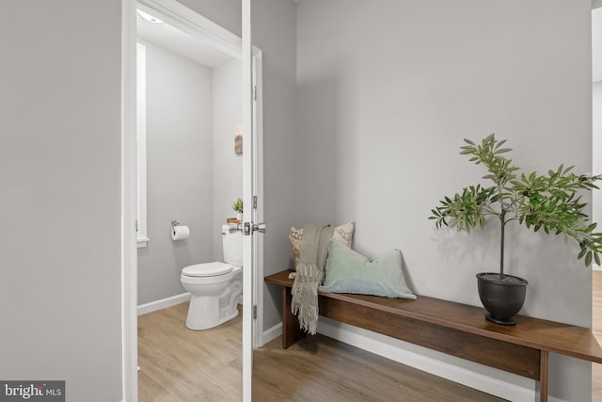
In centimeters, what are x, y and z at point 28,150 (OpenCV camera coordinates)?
(-113, -21, 124)

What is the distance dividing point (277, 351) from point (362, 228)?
107cm

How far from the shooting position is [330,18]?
7.67ft

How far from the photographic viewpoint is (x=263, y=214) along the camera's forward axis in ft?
7.38

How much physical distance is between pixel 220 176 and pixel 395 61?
2.17 m

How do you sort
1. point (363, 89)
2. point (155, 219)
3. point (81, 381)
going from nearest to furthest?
point (81, 381)
point (363, 89)
point (155, 219)

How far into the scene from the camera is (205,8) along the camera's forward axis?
189 centimetres

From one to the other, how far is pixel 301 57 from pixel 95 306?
2259 mm

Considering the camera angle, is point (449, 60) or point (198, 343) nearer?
point (449, 60)

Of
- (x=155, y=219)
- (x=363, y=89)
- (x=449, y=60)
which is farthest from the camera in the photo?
(x=155, y=219)

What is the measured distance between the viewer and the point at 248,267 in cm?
129

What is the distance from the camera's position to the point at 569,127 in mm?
1510

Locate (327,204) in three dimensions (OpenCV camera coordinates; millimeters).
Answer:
(214, 30, 2387)

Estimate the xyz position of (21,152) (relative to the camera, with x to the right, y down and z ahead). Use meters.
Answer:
(-1.14, -0.20, 1.22)

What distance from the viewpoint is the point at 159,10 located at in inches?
66.4

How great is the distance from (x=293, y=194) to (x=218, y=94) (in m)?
1.69

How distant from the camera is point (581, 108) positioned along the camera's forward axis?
148 cm

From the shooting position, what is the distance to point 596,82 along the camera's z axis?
14.5 ft

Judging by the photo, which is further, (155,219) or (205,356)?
(155,219)

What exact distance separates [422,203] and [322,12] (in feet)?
5.59

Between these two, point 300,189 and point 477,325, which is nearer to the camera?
point 477,325

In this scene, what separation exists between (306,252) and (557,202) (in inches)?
55.3

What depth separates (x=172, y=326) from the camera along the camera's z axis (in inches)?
101
